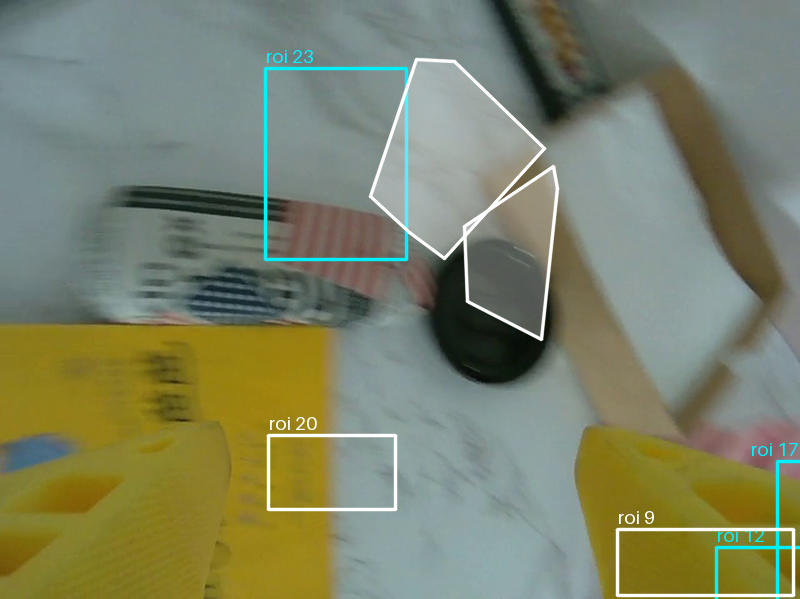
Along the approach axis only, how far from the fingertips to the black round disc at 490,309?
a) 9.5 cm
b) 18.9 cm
b)
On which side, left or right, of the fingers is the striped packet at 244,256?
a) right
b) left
b)
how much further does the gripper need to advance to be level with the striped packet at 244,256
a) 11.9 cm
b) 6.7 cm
a)
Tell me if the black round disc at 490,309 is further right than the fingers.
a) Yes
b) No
a)
